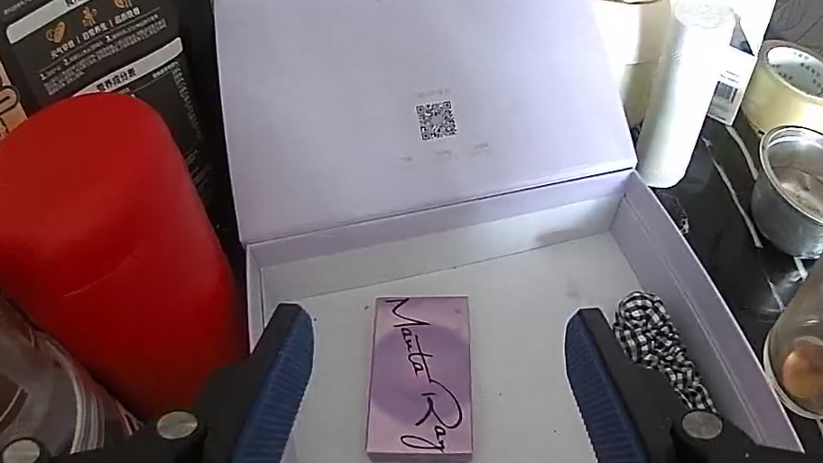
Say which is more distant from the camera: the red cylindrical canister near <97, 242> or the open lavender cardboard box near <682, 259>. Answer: The open lavender cardboard box.
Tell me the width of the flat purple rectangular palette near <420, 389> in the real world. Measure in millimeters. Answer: Roughly 50 millimetres.
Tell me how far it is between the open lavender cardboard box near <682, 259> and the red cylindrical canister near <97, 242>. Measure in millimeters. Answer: Roughly 272 millimetres.
